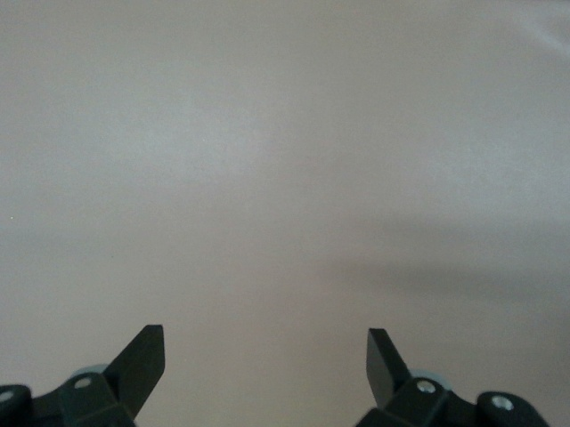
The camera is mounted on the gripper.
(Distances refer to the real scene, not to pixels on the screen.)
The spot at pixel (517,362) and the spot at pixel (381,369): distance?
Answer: 64.4 cm
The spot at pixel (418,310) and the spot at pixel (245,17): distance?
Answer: 58.7 cm
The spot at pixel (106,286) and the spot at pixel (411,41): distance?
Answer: 68.5 cm
